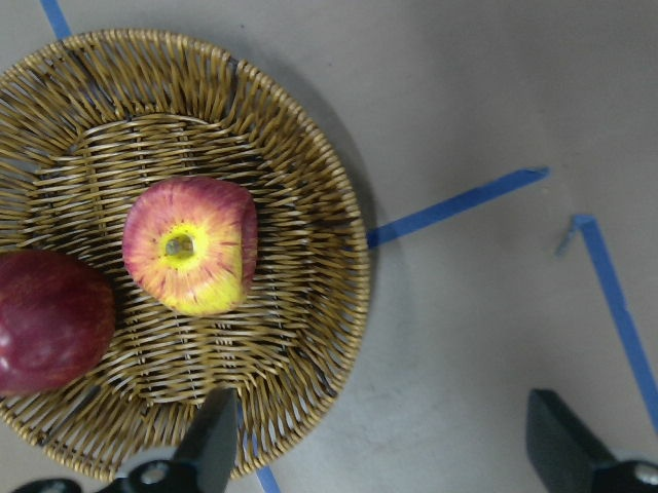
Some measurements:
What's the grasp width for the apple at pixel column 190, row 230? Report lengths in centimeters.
6.6 centimeters
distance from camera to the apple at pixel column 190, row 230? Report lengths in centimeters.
23.2 centimeters
